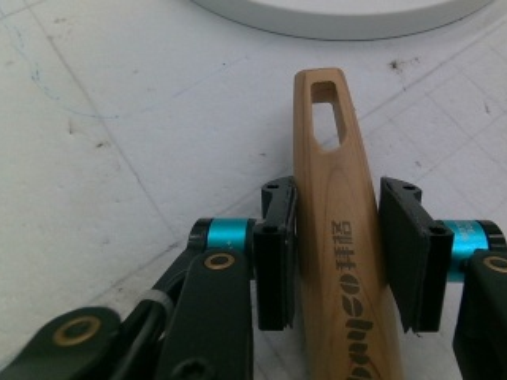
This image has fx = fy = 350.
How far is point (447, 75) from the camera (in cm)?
13.8
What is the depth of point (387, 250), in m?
0.084
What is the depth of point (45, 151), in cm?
12.2
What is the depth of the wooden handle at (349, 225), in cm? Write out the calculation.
Real size ≈ 1.9 cm
Opposite edges: (299, 233), (377, 221)
Apparent size = √((377 − 299)² + (233 − 221)²) = 79 px
Depth = focal length × real size / apparent size = 350 × 1.9 / 79 = 8.4 cm
